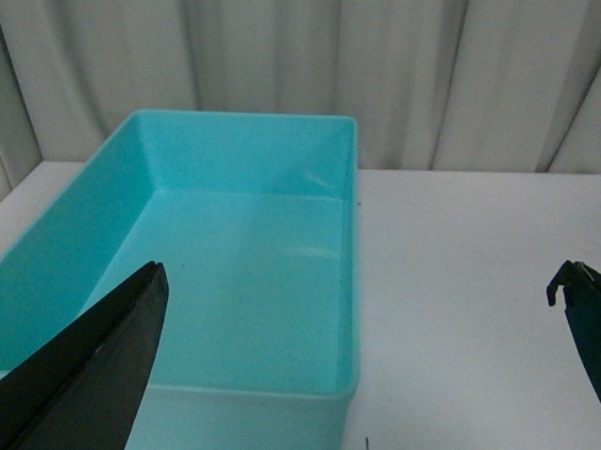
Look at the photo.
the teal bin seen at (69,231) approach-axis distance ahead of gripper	24 centimeters
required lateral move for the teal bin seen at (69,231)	left
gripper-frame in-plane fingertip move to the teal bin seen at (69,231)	left 21 centimeters / down 18 centimeters
